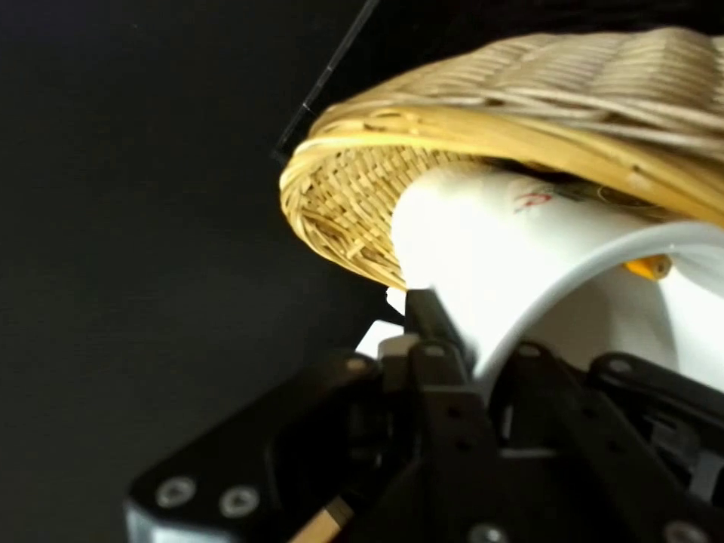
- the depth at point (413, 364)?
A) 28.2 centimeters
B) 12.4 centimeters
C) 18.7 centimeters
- B)
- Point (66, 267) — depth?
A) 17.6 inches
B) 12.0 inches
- A)
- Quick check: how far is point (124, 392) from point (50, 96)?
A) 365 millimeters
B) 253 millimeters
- B)
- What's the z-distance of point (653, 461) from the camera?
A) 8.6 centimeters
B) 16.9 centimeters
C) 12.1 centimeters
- A)
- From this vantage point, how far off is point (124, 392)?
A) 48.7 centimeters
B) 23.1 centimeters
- A)
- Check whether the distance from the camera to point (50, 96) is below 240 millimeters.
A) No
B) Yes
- A)
